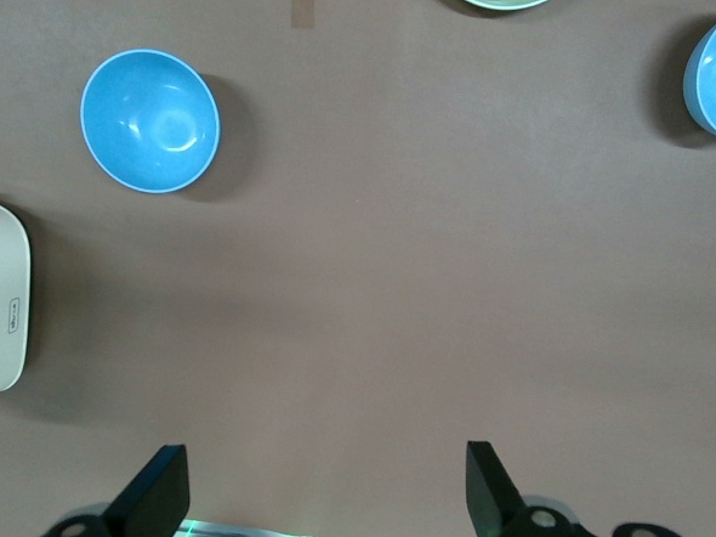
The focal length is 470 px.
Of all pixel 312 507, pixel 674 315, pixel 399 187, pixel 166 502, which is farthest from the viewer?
pixel 312 507

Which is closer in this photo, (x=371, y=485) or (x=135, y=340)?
(x=135, y=340)

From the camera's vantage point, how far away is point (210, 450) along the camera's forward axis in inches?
23.75

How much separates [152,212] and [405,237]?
0.952ft

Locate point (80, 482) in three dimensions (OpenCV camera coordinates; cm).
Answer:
(-36.6, 28.3, 61.3)

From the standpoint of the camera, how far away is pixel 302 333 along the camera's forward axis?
56.7cm

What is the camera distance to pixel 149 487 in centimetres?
12.3

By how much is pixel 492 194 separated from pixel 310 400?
331mm

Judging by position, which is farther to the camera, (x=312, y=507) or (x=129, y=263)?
(x=312, y=507)

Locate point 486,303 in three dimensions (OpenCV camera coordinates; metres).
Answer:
(0.153, 0.041, 0.560)

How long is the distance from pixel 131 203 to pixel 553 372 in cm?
54.2

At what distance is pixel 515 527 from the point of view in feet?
0.332

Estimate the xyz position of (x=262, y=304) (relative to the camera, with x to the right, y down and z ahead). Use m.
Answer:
(-0.113, 0.043, 0.558)

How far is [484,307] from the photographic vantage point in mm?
561

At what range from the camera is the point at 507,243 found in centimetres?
54.3

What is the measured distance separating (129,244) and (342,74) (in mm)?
308

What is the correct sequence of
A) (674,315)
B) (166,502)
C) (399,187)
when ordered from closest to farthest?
1. (166,502)
2. (399,187)
3. (674,315)

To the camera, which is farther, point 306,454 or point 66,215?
point 306,454

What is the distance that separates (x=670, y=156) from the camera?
522mm

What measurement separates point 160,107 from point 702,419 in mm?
755

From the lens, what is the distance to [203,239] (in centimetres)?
54.1

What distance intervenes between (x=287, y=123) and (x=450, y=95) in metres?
0.179

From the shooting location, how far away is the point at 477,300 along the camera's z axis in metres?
0.559
